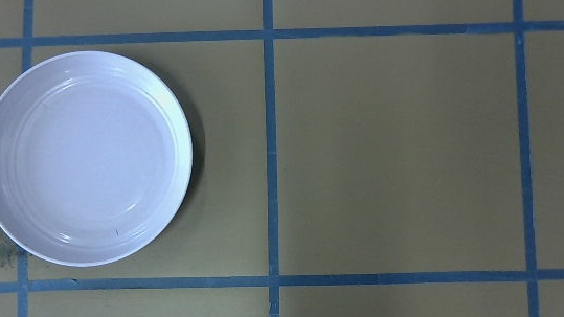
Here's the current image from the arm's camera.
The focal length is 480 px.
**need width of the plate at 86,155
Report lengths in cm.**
approx. 19.8 centimeters

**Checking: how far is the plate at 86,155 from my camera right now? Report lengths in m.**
approx. 0.464 meters

